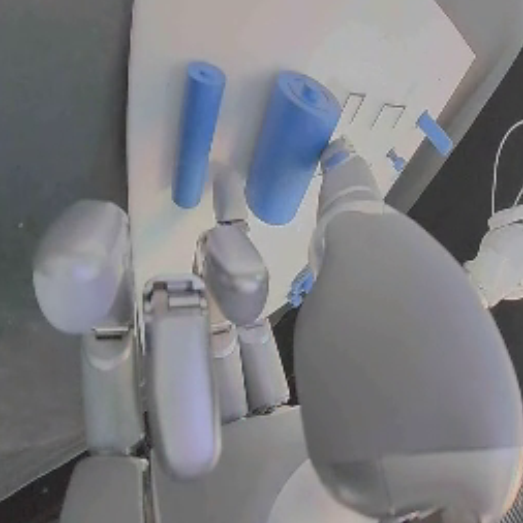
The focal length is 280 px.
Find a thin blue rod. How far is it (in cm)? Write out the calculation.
Location: (197, 129)
Edge pixels: (190, 206), (206, 65)
Apparent size = sqrt((206 - 190)^2 + (206 - 65)^2) = 142 px
Real size: about 5.0 cm
Distance = focal length * real size / apparent size = 280 * 5.0 / 142 = 9.9 cm
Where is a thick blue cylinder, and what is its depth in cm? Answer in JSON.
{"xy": [286, 147], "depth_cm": 12.0}
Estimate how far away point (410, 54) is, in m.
0.179
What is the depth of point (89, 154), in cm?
8.6
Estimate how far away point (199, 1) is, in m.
0.075
